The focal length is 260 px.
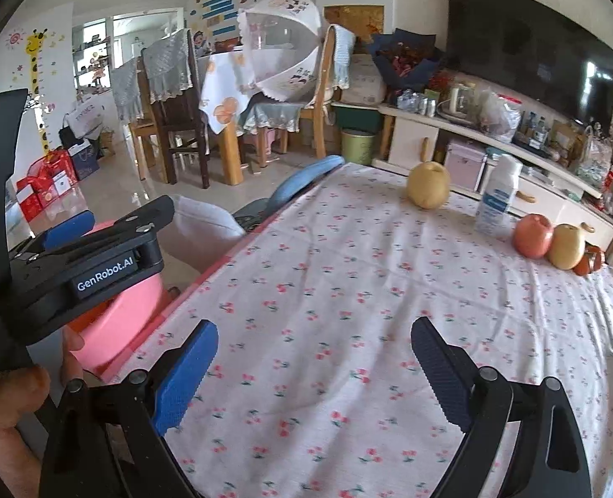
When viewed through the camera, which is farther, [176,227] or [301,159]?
[301,159]

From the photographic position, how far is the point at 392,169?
138.7cm

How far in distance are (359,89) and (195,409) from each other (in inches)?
64.66

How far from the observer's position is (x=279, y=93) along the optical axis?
3.916ft

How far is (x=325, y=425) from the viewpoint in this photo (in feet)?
0.557

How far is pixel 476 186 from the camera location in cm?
114.3

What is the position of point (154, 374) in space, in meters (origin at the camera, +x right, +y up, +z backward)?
(-0.052, -0.042, -0.069)

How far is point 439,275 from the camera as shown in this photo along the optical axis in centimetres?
29.1

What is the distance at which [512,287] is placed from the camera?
0.268 metres

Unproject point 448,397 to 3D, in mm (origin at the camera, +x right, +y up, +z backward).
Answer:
(48, -51, -67)

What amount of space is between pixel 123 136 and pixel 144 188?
1989mm

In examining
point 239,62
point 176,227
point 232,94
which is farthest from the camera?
point 232,94

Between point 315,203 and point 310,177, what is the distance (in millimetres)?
83

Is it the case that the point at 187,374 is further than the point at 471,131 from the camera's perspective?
No

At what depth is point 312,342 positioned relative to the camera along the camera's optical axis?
23.0 centimetres

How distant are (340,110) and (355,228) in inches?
52.48

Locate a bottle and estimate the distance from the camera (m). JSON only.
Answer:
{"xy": [496, 197], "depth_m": 0.315}

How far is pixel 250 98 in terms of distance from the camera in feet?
4.124
